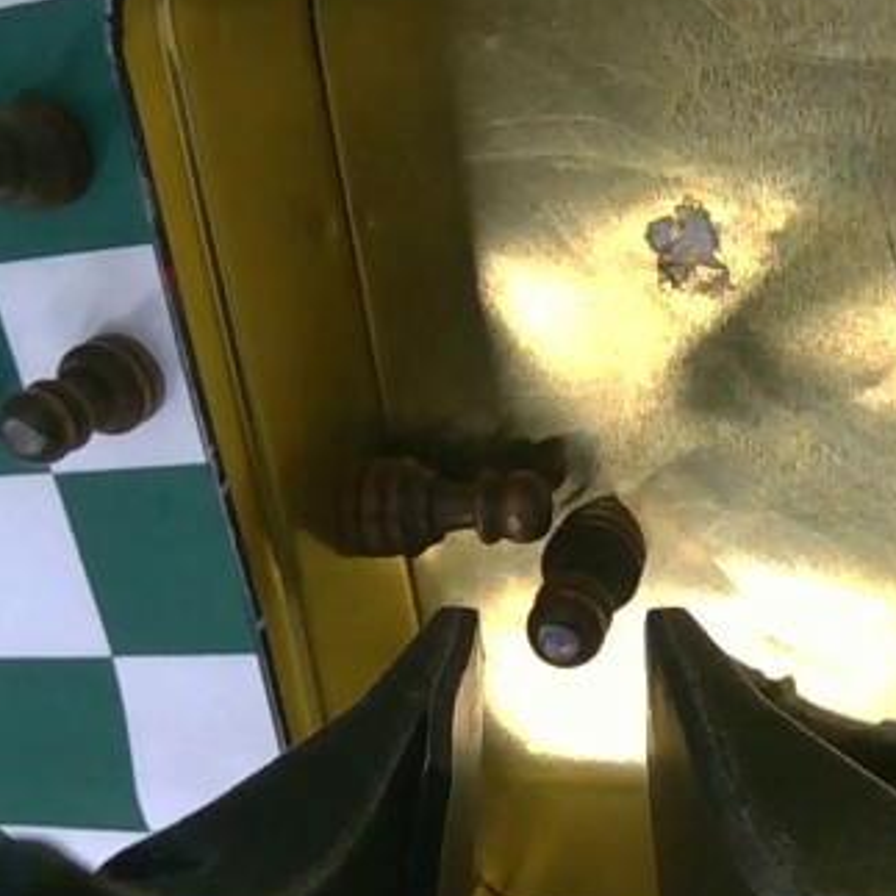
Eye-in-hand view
A gripper closing on the dark pawn seen at (x=597, y=550) needs an opening of about fourteen millimetres.
The distance from the camera to the dark pawn seen at (x=597, y=550) is one hundred seventy-seven millimetres.
